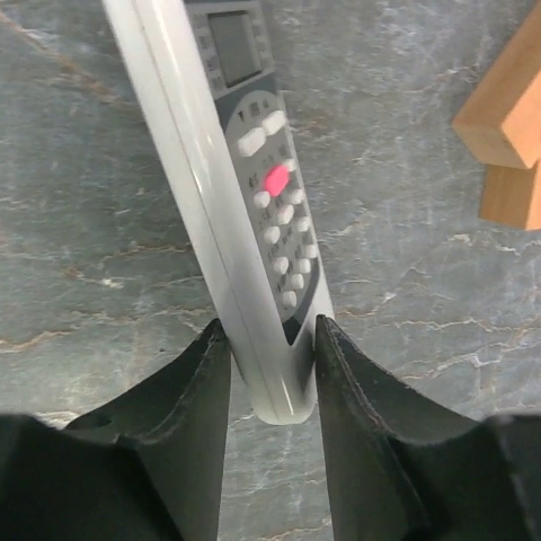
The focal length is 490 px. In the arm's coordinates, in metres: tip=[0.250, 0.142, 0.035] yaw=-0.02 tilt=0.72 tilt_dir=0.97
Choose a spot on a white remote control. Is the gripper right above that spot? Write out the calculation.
White remote control: at (192, 42)
Going straight down, the gripper lands at: (273, 327)
Gap right in the picture ≈ -0.029 m
Gap up in the picture ≈ 0.075 m
Picture right, in the arm's axes = (cos(yaw), sin(yaw)) = (cos(-0.02), sin(-0.02)) = (1.000, -0.020)
Picture up, in the arm's axes = (-sin(yaw), cos(yaw)) = (0.020, 1.000)
Move = gap right * picture right + gap up * picture up = -0.029 * (1.000, -0.020) + 0.075 * (0.020, 1.000) = (-0.028, 0.076) m
New position = tip + move = (0.250, 0.142) + (-0.028, 0.076) = (0.222, 0.218) m
Length of the move = sqrt((-0.028)^2 + 0.076^2) = 0.081 m
Lined up (within 0.02 m)? 0.081 >= 0.02, so no
